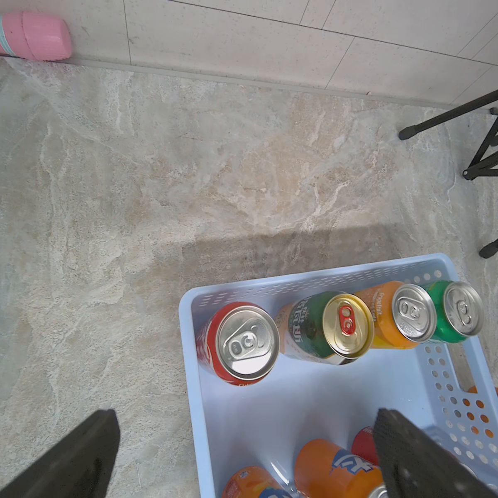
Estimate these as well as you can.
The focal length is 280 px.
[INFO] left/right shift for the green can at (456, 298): Right by 0.219 m.
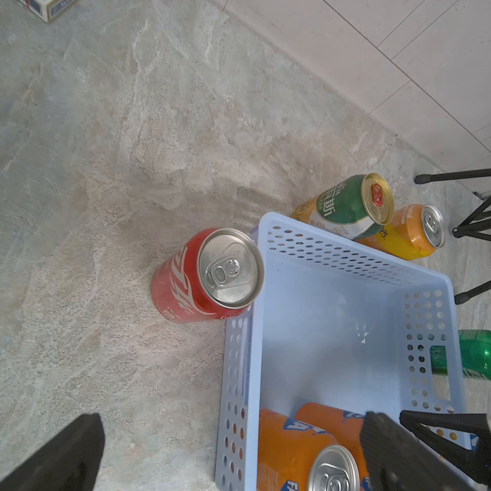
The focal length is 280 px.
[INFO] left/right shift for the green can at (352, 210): Right by 0.123 m.
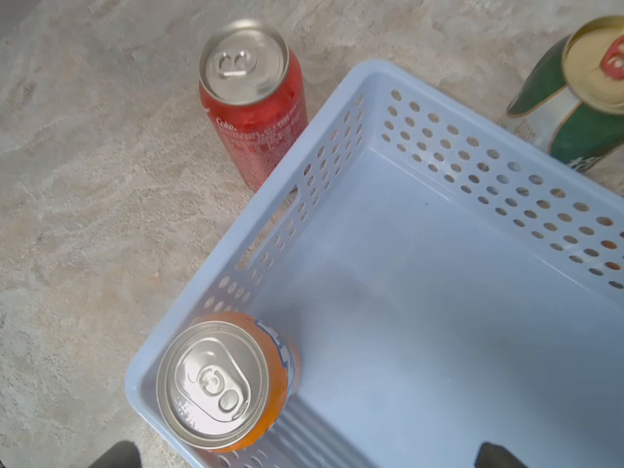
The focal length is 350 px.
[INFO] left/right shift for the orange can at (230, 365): Left by 0.038 m.
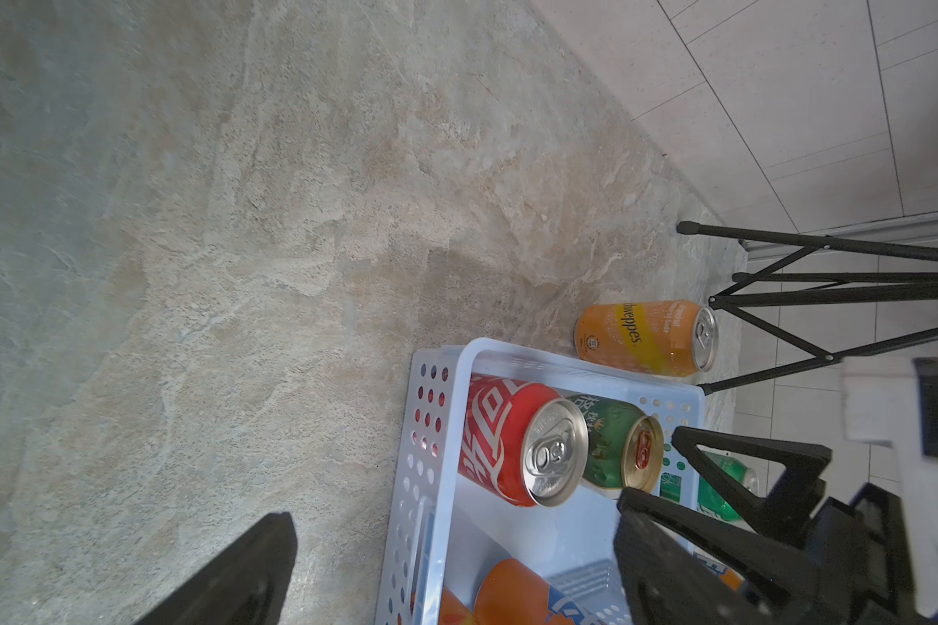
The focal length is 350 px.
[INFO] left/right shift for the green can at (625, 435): Right by 0.110 m.
